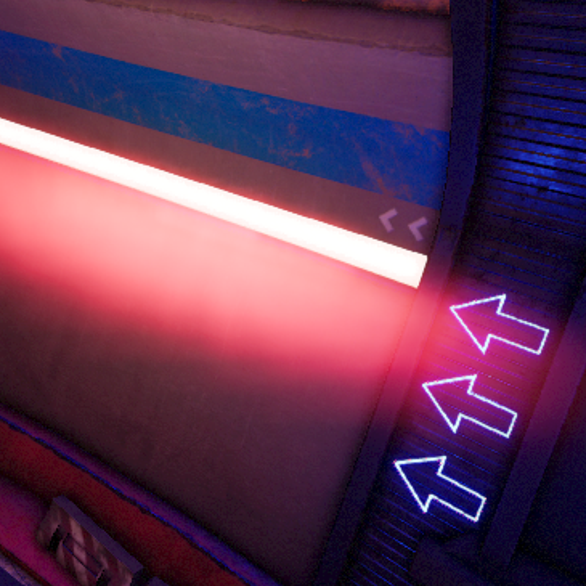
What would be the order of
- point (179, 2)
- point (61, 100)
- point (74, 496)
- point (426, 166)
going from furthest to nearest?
point (74, 496), point (61, 100), point (426, 166), point (179, 2)

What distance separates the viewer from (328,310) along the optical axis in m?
10.7

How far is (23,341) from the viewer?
41.6ft

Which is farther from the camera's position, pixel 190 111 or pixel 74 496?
pixel 74 496

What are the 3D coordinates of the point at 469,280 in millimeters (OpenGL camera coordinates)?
(2873, 283, -9232)

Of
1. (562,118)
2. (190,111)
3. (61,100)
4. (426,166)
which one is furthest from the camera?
(61,100)

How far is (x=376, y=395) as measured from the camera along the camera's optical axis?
10412 millimetres

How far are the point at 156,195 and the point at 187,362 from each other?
4062 mm

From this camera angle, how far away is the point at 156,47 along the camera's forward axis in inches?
351

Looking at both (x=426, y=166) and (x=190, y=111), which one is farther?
(x=190, y=111)

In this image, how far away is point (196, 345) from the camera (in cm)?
1161

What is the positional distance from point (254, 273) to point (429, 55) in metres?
5.76

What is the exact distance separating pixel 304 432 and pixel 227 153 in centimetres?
591

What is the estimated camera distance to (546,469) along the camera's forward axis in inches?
343

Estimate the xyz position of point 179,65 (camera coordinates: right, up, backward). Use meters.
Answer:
(-2.19, 4.39, -9.19)

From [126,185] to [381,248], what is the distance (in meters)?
6.38

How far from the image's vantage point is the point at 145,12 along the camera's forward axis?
8095 millimetres

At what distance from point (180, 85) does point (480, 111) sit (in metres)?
5.78

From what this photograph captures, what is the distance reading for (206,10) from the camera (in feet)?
25.4

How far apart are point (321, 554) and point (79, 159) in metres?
10.4

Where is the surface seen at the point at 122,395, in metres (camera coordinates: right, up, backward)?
(-4.11, -2.41, -12.18)

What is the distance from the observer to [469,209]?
28.0 feet
